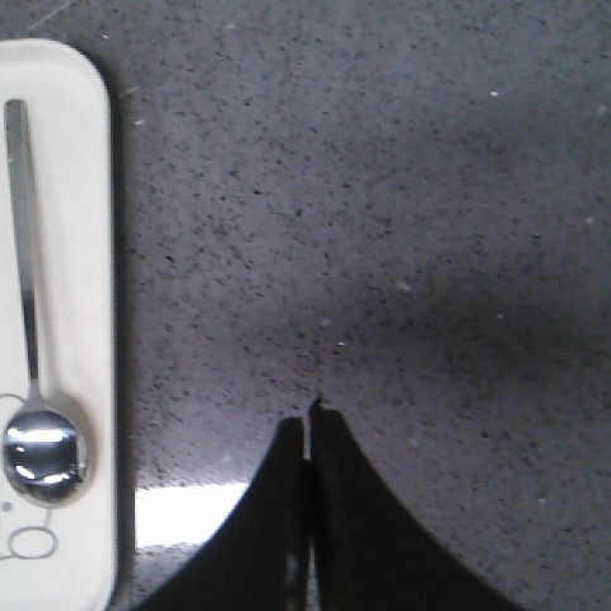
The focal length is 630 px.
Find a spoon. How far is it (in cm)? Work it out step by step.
Position in the image: (42, 444)
Edge pixels: (9, 101), (49, 505)
Size in the image = √((49 - 9)² + (505 - 101)²) = 406 px
Real size ≈ 18.2 cm
Distance from the camera = focal length × real size / size in the image = 630 × 18.2 / 406 = 28.2 cm
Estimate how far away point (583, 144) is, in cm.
28.5
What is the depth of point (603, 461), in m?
0.27
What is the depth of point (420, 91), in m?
0.29
